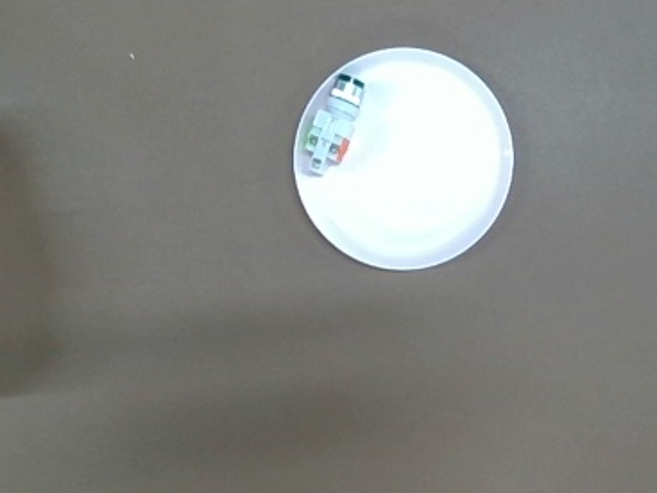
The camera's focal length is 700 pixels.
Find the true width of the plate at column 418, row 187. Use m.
Approximately 0.184 meters.
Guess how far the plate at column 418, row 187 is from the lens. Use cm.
Approximately 59.8 centimeters.
